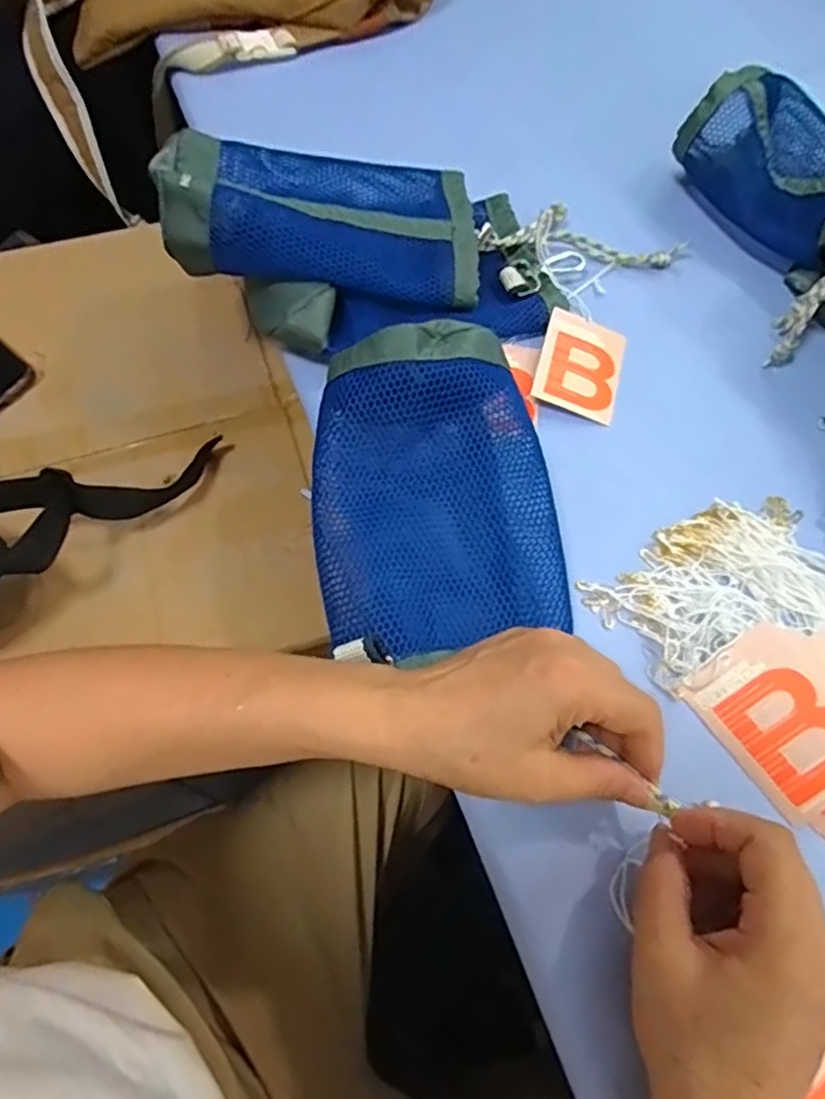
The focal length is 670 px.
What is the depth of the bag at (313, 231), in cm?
46.1
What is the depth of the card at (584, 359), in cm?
44.4
